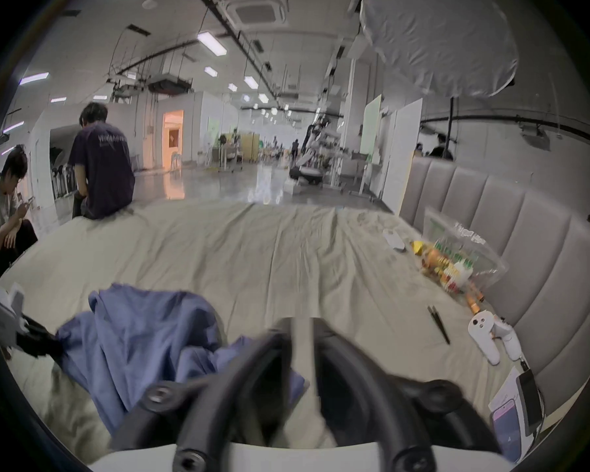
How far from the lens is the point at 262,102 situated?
594.1cm

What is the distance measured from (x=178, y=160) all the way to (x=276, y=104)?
4.144 m

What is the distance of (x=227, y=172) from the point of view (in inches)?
192.85

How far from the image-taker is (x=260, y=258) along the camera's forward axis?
0.466 metres

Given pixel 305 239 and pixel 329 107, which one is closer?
pixel 305 239

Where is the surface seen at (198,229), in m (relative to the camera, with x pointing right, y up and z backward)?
(-0.325, 0.023, -0.577)

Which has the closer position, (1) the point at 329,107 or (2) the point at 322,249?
(2) the point at 322,249

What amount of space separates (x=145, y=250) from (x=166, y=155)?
24.648 ft

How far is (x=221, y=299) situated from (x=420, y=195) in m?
0.859

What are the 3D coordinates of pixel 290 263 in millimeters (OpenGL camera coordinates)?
(-12, -68, -458)

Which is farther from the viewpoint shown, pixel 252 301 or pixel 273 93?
pixel 273 93

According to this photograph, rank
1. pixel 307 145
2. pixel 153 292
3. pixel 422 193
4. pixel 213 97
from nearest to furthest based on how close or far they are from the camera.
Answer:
pixel 153 292
pixel 422 193
pixel 307 145
pixel 213 97

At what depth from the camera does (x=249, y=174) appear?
15.307 ft

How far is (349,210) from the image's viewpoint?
2.999ft

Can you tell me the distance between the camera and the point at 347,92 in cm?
498.2

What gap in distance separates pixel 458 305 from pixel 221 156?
6.565 m

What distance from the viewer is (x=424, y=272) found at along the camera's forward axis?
0.434 m

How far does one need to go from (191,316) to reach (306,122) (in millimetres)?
7268

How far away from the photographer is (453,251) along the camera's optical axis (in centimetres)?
33.1

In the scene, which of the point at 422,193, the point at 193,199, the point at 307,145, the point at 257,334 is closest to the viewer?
the point at 257,334

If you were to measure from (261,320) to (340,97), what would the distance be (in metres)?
7.559

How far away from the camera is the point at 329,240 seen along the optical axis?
58.8 cm

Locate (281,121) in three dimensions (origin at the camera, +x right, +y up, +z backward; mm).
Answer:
(-543, 4262, -6123)
